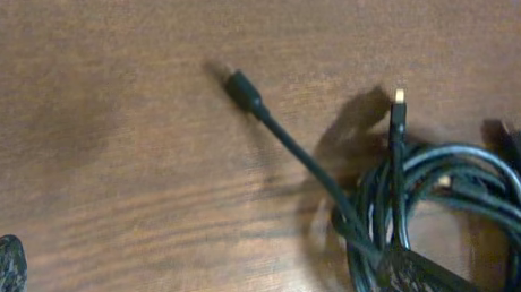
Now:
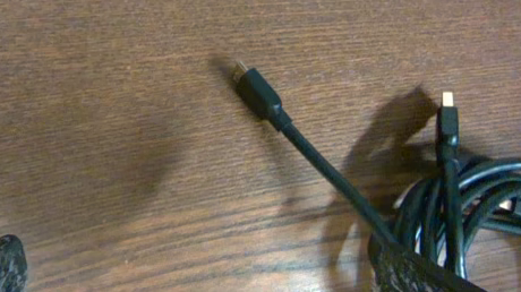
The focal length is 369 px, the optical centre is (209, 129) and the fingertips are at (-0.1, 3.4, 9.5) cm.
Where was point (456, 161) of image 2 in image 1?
[403, 147]
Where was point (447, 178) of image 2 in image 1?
[395, 161]
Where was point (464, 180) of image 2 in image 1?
[408, 162]
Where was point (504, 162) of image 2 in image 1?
[443, 146]
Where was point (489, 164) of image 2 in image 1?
[430, 149]
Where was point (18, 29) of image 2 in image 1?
[48, 39]
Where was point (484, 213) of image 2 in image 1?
[424, 189]
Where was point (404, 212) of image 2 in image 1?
[361, 190]
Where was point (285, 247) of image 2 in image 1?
[267, 216]
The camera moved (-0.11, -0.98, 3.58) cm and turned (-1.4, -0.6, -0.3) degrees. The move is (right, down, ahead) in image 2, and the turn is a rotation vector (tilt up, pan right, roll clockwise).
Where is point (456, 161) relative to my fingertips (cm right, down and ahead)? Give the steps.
Same point in image 1: (403, 147)
Lens distortion: small
Without the rotation = (403, 147) rotated by (1.4, 0.6, 0.3) degrees = (408, 139)
Disparity in x = 408 - 456 = -48 px
Pixels from centre = 408 - 209 = 199 px
Depth = (focal length · move right - pixels from centre · move ahead) / disparity = (369 · (-0.11) - 199 · 3.58) / (-48) = (-40.59 - 712.42) / (-48) = -753.01 / (-48) = 15.7 cm
Right of the camera = (x - centre x) · depth / focal length = (456 - 209) · 15.7 / 369 = 10.5 cm
Down from the camera = (y - centre y) · depth / focal length = (161 - 129) · 15.7 / 369 = 1.4 cm
Offset = (right, down, depth) - fingertips = (10.5, 1.4, 15.7) - (-0.1, 3.4, 9.5) = (10.6, -2.0, 6.2) cm
Between the fingers? no
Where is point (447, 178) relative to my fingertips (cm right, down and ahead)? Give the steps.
Same point in image 1: (395, 161)
Lens distortion: small
Without the rotation = (395, 161) rotated by (1.4, 0.6, 0.3) degrees = (399, 153)
Disparity in x = 399 - 447 = -48 px
Pixels from centre = 399 - 209 = 190 px
Depth = (focal length · move right - pixels from centre · move ahead) / disparity = (369 · (-0.11) - 190 · 3.58) / (-48) = (-40.59 - 680.2) / (-48) = -720.79 / (-48) = 15.0 cm
Right of the camera = (x - centre x) · depth / focal length = (447 - 209) · 15.0 / 369 = 9.7 cm
Down from the camera = (y - centre y) · depth / focal length = (178 - 129) · 15.0 / 369 = 2.0 cm
Offset = (right, down, depth) - fingertips = (9.7, 2.0, 15.0) - (-0.1, 3.4, 9.5) = (9.8, -1.4, 5.5) cm
Between the fingers? no
